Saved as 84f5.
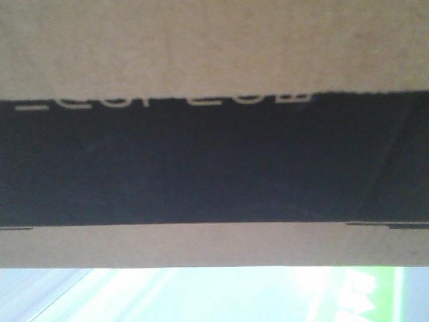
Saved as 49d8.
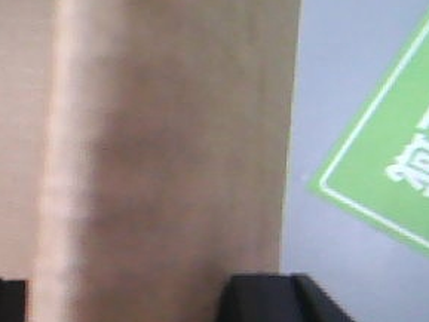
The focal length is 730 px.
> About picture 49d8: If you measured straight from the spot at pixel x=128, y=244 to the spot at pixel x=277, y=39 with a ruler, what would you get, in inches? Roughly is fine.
4
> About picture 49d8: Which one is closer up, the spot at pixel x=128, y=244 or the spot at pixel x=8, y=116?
spot at pixel x=128, y=244
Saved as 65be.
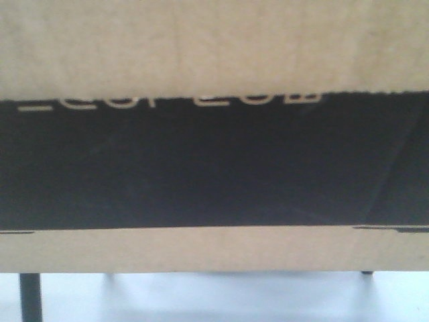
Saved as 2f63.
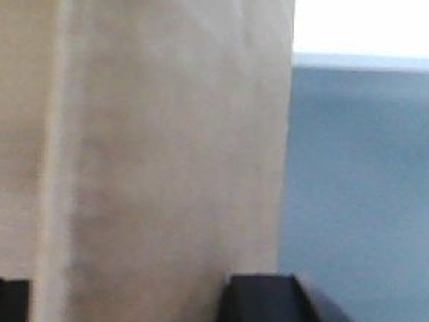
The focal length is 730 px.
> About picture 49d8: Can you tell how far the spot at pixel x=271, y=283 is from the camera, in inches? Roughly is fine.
4
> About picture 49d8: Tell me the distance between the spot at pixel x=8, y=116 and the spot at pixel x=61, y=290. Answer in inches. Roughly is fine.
11
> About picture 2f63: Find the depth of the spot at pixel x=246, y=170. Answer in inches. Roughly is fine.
6
